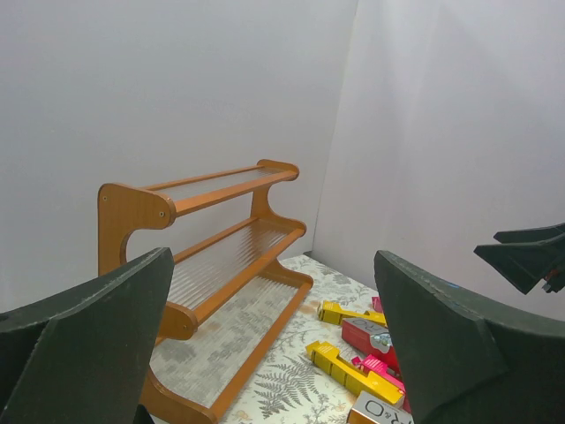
### Between pixel <113, 277> and pixel <431, 213>, which is further from where the shot was taken?
pixel <431, 213>

### Tell me the distance from the viewpoint to pixel <288, 14>. [mm] Just the number.
818

### At what distance from the camera does pixel <456, 200> appear? [mm] Just the number.
808

### Is it pixel <63, 256> or pixel <386, 309> that's closer to the camera?
pixel <386, 309>

### Find the depth of pixel <248, 274>. [mm] Just the number.
569

